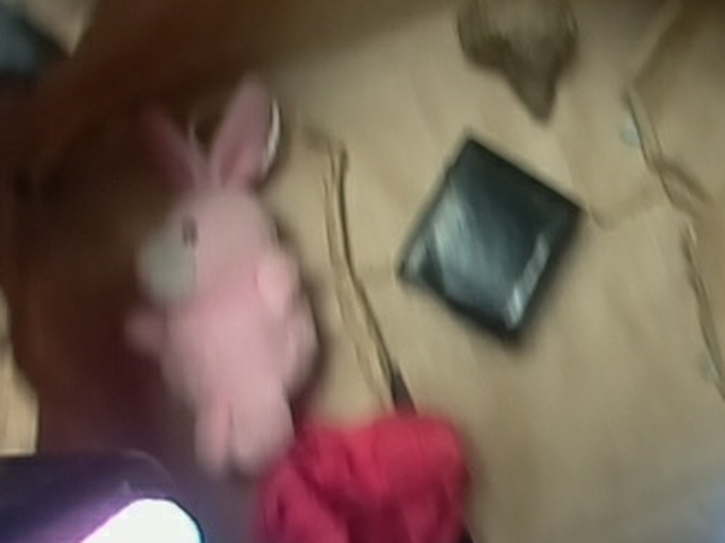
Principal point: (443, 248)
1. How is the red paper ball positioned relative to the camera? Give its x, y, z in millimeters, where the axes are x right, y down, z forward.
-19, 67, 188
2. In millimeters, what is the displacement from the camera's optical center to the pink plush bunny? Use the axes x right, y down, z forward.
-59, 16, 194
